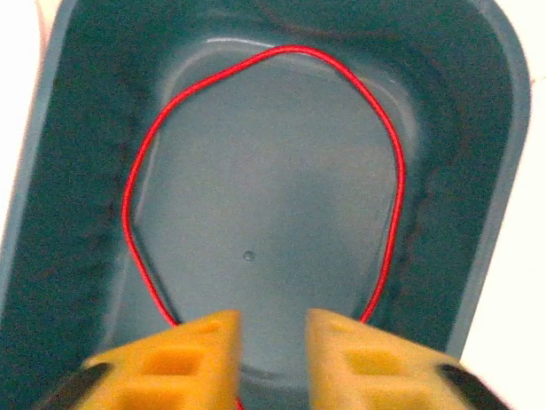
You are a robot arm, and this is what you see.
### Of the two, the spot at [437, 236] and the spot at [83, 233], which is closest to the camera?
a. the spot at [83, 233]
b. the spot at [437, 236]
b.

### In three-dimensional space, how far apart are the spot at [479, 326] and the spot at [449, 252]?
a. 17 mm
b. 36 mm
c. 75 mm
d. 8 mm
c.

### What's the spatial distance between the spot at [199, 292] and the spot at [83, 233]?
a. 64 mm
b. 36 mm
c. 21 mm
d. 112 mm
a.

